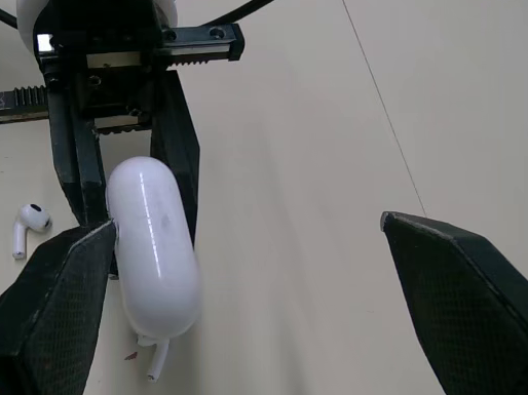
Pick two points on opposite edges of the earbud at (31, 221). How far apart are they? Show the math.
Real size: about 2.3 cm
Endpoints: (13, 243), (42, 209)
Apparent size = sqrt((42 - 13)^2 + (243 - 209)^2) = 45 px
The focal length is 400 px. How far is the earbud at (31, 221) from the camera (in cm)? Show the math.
Distance = focal length * real size / apparent size = 400 * 2.3 / 45 = 20.4 cm
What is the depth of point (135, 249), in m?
0.105
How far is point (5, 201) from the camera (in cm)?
22.3
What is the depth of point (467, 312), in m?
0.069
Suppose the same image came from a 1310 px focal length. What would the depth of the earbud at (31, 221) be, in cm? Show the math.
Distance = focal length * real size / apparent size = 1310 * 2.3 / 45 = 67.0 cm
